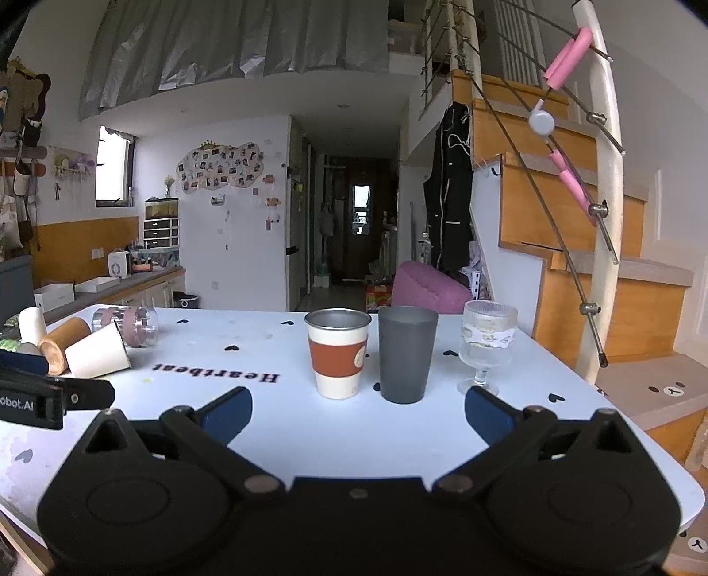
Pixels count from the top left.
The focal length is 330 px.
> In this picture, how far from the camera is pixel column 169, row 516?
4.0 centimeters
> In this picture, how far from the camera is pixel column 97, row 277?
222.6 centimeters
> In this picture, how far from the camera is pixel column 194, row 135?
265.0 centimeters
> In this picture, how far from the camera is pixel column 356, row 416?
38.2 centimeters
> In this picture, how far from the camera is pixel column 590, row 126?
98.6 centimeters
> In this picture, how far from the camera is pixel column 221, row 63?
162.3 centimeters
